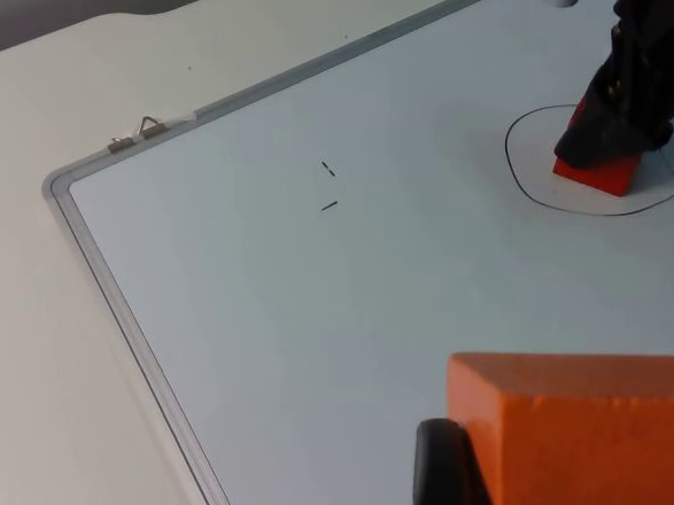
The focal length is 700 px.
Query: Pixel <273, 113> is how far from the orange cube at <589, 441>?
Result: Pixel <273, 113> lies at a distance from the orange cube at <589, 441> of about 19.1 in.
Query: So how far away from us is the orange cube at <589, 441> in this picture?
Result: Relative to the camera, the orange cube at <589, 441> sits at a depth of 3.5 in.
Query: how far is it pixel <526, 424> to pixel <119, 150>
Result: Measured in 3D, the distance from pixel <526, 424> to pixel <119, 150> is 19.4 in.
